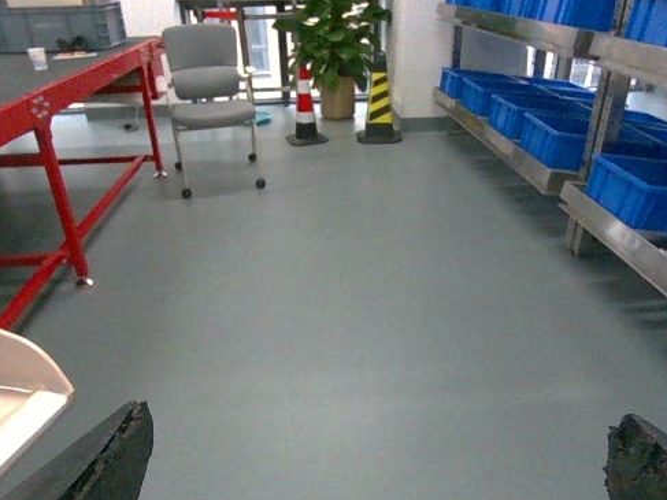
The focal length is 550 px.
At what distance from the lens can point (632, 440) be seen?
0.293ft

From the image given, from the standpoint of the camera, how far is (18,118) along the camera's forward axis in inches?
72.75

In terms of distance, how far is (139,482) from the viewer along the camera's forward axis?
3.59 inches

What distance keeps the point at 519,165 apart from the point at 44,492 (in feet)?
9.067

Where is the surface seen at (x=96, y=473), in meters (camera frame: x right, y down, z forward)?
(-0.034, 0.033, 0.077)

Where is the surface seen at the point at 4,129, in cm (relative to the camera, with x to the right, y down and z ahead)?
(-105.0, -38.5, 175.4)

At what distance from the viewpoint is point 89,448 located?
8.3cm

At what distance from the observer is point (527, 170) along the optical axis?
8.409 feet

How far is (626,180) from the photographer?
74.33 inches

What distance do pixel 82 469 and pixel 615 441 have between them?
8.8 centimetres

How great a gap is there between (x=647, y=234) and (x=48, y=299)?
2282 millimetres

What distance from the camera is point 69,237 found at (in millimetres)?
2245

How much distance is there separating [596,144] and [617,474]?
2.467 metres

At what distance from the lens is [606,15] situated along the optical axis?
7.292 feet

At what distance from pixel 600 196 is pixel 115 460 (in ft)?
7.268

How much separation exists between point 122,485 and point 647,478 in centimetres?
8.3

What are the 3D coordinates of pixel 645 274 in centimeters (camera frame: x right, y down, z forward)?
(98.3, 7.9, 171.9)

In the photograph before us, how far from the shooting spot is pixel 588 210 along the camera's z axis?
2.060 meters
